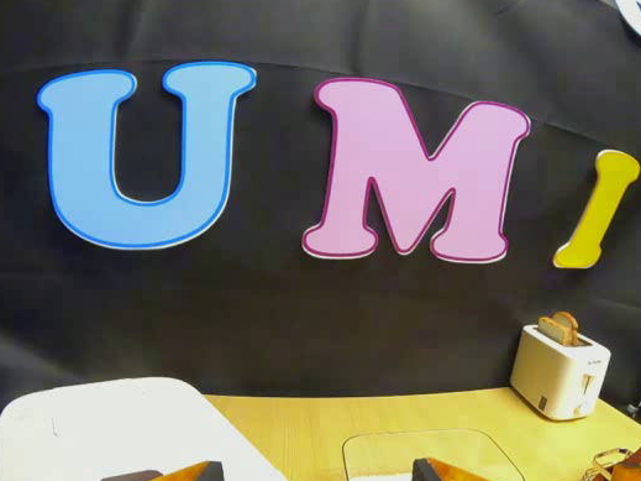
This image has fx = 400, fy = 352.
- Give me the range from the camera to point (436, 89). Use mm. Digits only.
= 563
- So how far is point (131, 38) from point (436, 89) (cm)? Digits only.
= 47.8
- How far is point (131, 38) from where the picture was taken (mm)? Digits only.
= 491
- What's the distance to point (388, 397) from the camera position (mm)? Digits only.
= 740
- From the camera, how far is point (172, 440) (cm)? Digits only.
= 30.5
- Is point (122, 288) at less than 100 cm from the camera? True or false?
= true
